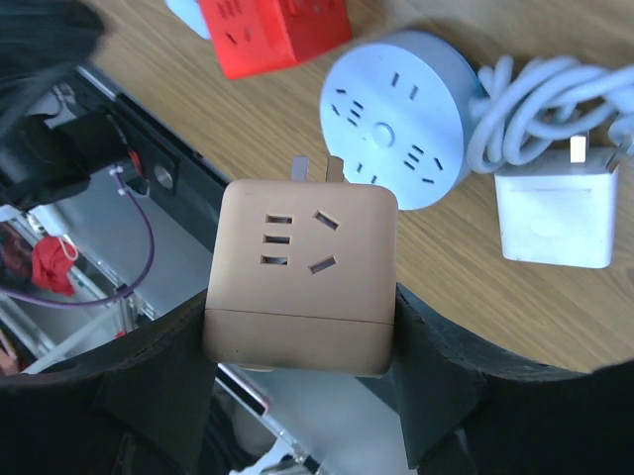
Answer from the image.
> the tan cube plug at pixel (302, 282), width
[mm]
56 millimetres
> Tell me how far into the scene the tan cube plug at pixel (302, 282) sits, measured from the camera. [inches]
4.6 inches
